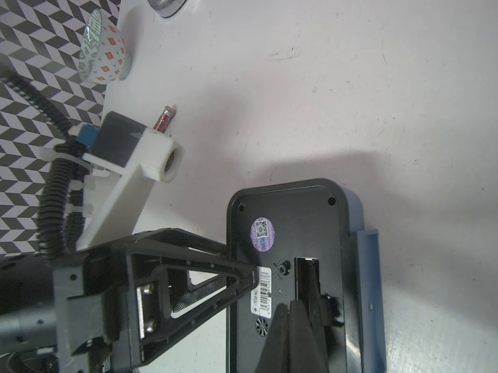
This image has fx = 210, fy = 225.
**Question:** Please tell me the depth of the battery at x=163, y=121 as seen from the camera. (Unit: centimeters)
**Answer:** I'd estimate 29.4 centimetres.

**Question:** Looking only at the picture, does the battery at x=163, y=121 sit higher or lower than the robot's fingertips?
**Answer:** In the picture, the battery at x=163, y=121 appears higher than the robot's fingertips.

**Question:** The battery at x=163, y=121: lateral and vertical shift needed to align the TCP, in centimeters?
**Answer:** Correction is 14.8 centimetres left and 4.0 centimetres up.

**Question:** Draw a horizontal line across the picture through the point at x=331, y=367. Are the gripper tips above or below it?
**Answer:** The gripper tips appear above the point at x=331, y=367 in the picture.

